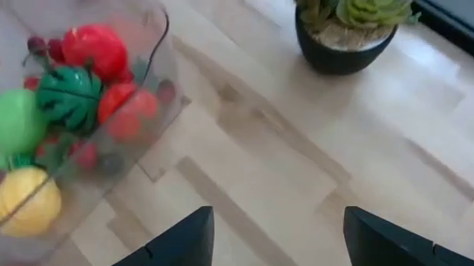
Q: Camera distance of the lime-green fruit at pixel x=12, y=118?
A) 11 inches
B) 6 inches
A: A)
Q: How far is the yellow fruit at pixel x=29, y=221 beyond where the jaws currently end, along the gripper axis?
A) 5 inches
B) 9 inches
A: A)
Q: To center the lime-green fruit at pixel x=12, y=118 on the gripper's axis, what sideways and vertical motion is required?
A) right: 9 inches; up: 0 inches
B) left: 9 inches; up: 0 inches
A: B)
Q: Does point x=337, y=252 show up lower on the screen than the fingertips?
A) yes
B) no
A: A)
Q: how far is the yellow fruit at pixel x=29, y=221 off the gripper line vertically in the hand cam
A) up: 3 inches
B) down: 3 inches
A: B)
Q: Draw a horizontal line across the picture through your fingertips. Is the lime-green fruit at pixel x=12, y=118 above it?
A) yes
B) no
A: A)
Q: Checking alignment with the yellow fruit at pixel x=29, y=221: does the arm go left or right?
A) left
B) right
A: A)
